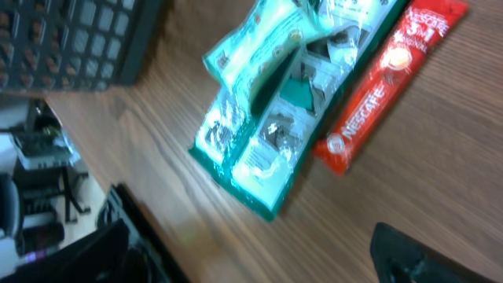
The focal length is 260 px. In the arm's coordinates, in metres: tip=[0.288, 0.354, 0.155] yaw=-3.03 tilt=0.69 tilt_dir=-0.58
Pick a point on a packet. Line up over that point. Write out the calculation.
Packet: pixel (432, 16)
Spot straight below the gripper: (346, 178)
Offset right in the picture ≈ 0.063 m
Offset up in the picture ≈ 0.127 m
Picture right, in the arm's axes = (cos(yaw), sin(yaw)) = (cos(-3.03), sin(-3.03)) = (-0.994, -0.111)
Picture up, in the arm's axes = (-sin(yaw), cos(yaw)) = (0.111, -0.994)
Move = offset right · picture right + offset up · picture up = 0.063 · (-0.994, -0.111) + 0.127 · (0.111, -0.994) = (-0.049, -0.133) m
Target = tip + move = (0.288, 0.354) + (-0.049, -0.133) = (0.239, 0.221) m
Distance to move = √((-0.049)² + (-0.133)²) = 0.142 m
Lined up before moving (within 0.02 m)? 0.142 ≥ 0.02, so no
